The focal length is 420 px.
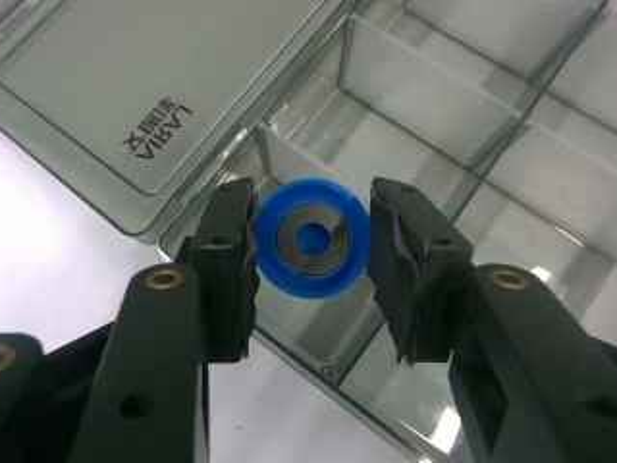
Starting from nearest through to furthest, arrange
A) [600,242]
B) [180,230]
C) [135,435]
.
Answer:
1. [135,435]
2. [180,230]
3. [600,242]

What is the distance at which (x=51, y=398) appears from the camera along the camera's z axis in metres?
0.058

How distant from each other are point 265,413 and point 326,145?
104 millimetres

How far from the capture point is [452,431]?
145 millimetres

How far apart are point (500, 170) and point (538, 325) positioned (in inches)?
4.21

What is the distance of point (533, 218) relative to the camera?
165mm

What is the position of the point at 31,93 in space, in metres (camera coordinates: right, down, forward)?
(-0.116, -0.058, 0.169)

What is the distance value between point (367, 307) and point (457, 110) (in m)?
0.076

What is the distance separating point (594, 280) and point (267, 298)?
0.398ft

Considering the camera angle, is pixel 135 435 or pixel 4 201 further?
pixel 4 201

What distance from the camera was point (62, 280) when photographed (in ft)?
0.512

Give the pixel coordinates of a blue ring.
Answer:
(309, 240)

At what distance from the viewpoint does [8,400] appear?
49 mm

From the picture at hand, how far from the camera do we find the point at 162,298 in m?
0.067

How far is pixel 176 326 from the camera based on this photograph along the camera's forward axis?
2.42 inches

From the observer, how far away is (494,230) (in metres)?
0.163

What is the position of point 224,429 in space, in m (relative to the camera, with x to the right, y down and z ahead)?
(-0.029, 0.069, 0.144)

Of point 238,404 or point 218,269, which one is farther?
point 238,404
